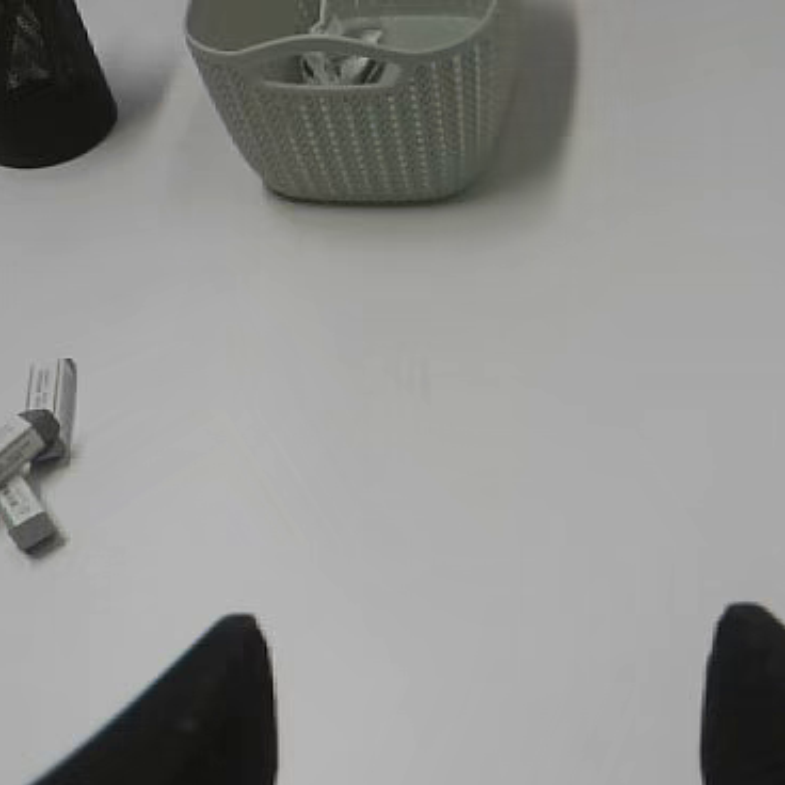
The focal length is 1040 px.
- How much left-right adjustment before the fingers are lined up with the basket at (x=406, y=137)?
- 3.3 centimeters to the left
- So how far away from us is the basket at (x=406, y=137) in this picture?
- 49.0 centimeters
